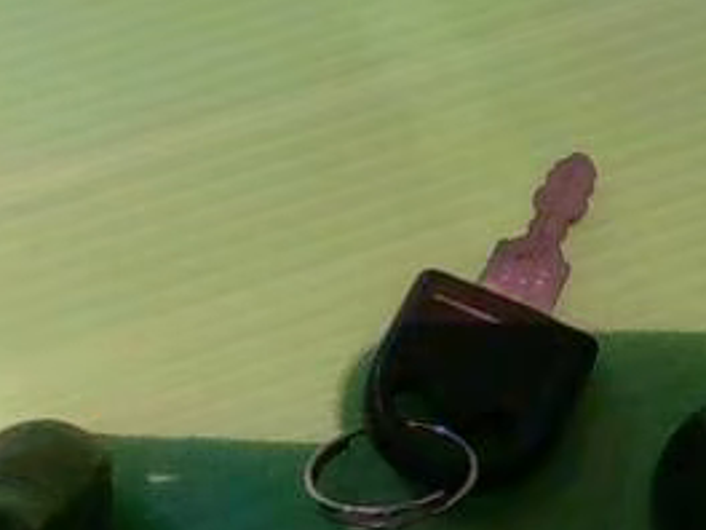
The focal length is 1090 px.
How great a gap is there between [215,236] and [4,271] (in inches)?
0.94

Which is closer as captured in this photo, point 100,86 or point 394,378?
point 394,378

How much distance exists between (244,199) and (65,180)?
2.1 centimetres

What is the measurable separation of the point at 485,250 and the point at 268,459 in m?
0.034

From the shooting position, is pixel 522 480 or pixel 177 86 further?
pixel 177 86

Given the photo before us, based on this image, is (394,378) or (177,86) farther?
(177,86)

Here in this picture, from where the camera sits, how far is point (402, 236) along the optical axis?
0.400ft

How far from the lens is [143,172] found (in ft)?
0.412

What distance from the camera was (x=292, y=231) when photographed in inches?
4.81

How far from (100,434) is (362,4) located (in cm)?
6.3

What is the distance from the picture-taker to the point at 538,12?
0.138 meters

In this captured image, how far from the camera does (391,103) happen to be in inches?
5.15

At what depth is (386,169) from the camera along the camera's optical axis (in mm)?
126

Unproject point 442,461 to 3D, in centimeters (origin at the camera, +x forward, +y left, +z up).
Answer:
(10.3, -0.9, -1.9)

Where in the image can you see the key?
[482, 351]

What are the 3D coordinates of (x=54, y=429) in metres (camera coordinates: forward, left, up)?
(0.104, 0.030, -0.016)

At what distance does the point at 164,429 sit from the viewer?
11.0cm

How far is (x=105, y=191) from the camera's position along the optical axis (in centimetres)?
12.4
